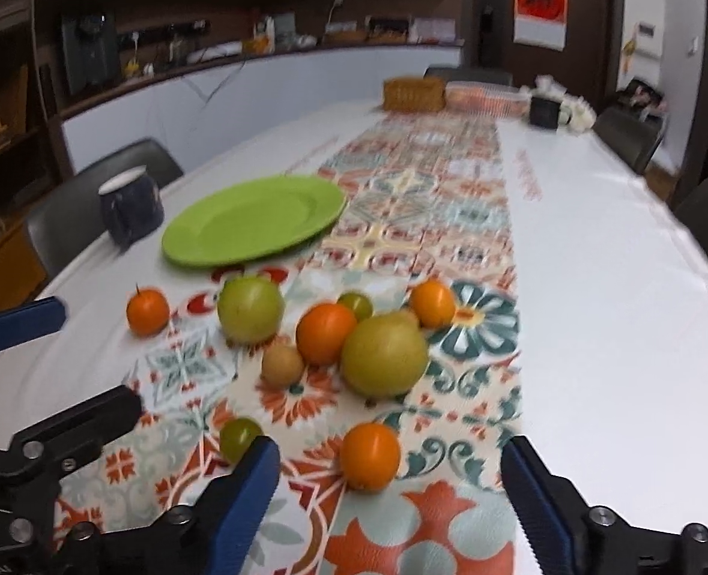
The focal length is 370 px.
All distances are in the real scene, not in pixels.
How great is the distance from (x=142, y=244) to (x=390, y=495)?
0.443 m

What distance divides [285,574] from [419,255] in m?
0.284

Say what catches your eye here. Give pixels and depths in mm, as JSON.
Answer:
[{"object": "orange", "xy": [370, 456], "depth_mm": 162}]

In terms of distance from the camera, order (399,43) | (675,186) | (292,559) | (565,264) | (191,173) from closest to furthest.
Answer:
(292,559) < (565,264) < (191,173) < (675,186) < (399,43)

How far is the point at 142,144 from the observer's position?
639 millimetres

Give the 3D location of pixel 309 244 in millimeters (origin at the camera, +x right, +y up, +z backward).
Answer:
(-46, 44, -378)

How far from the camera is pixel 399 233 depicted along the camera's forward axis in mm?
381

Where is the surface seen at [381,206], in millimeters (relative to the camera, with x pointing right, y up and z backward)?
(32, 99, -441)

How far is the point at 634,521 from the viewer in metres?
0.127

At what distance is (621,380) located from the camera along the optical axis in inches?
8.13

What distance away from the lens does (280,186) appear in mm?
488

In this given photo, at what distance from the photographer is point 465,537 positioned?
144mm

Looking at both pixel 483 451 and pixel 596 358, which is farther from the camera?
pixel 596 358

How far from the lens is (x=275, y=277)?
1.097 feet

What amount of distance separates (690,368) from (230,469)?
0.350 m

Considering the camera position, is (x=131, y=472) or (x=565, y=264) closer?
(x=131, y=472)

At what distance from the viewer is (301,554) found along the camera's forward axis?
0.144 m
